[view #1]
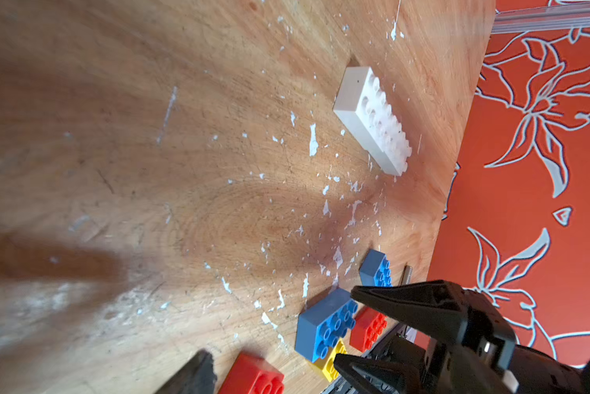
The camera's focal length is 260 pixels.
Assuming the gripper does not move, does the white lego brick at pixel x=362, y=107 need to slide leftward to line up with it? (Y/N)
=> Y
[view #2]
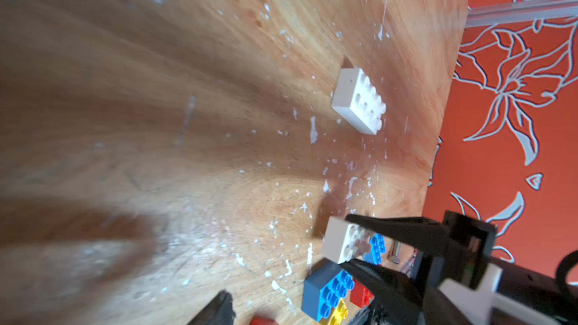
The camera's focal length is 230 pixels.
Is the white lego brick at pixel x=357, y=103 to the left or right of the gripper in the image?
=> right
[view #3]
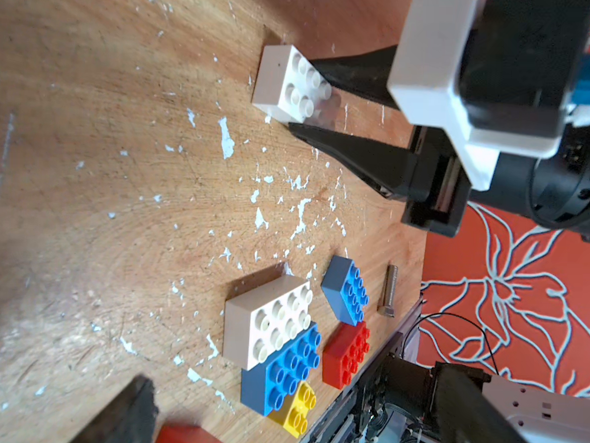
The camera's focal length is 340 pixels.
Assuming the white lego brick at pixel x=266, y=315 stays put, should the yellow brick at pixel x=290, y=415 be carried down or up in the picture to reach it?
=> up
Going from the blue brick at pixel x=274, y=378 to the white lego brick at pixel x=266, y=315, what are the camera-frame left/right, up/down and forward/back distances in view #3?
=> left 0.4 cm, up 3.7 cm, back 1.0 cm
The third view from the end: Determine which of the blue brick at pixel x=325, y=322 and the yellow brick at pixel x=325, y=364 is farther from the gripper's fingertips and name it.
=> the yellow brick
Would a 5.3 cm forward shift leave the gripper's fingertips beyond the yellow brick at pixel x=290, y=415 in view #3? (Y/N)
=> N
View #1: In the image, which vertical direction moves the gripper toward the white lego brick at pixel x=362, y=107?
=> up
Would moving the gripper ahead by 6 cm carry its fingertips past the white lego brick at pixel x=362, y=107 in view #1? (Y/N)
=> N
